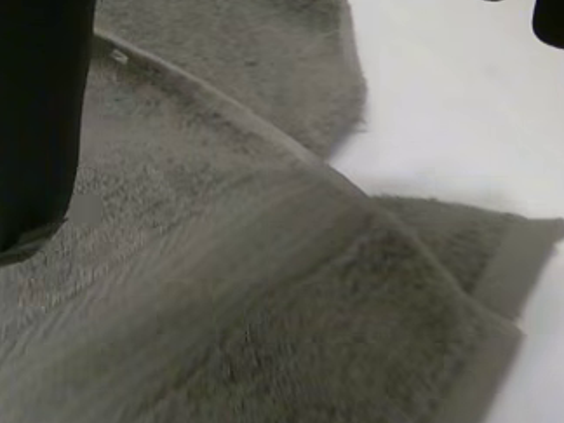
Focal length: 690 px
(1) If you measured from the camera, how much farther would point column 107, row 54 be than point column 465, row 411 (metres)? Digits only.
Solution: 0.050
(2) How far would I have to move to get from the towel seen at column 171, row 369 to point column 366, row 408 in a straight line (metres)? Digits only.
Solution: 0.064
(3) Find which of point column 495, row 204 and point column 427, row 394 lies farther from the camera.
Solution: point column 495, row 204
